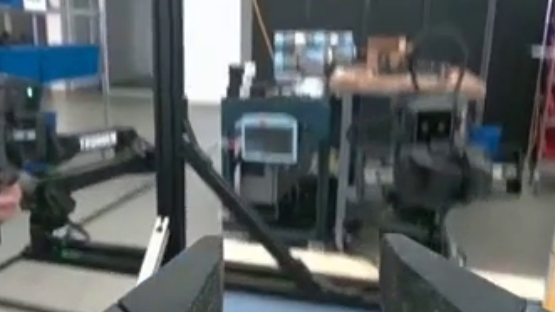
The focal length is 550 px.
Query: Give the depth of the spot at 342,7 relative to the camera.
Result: Maybe 15.6 ft.
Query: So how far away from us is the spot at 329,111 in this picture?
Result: That's 9.6 ft.
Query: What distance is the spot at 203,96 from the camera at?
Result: Depth: 17.6 ft.
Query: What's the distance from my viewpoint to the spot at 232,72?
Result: 10.3 ft.
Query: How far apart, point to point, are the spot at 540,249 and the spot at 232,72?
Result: About 6.9 ft.
